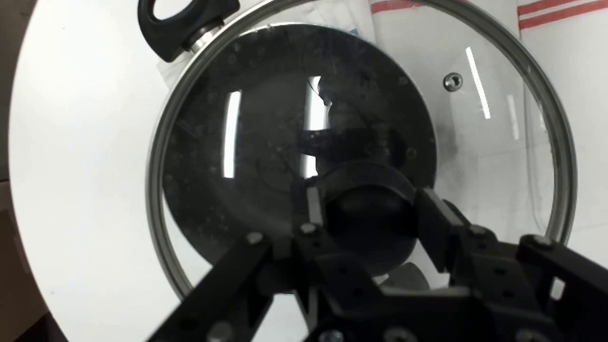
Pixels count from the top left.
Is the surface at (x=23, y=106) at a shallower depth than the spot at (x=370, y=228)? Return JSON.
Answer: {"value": false}
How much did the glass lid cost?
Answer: The photo can't tell us what it cost.
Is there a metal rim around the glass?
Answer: Yes, there is.
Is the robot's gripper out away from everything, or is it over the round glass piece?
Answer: The gripper is reaching over the round glass piece.
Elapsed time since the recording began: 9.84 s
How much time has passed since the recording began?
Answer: 9.84 s
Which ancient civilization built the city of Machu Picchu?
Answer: The Inca
